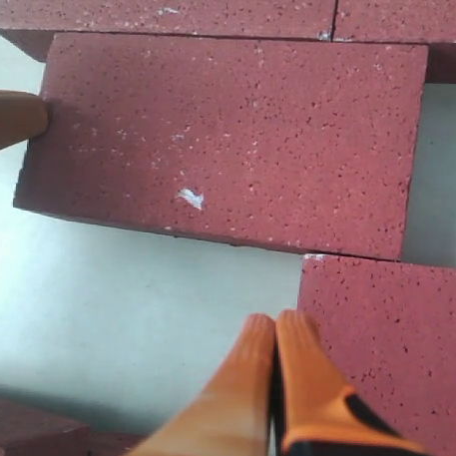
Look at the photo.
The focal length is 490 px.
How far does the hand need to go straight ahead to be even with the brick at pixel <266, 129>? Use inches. 7.0 inches.
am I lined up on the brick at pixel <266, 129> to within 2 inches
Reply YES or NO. YES.
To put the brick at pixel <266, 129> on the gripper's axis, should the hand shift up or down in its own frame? Up.
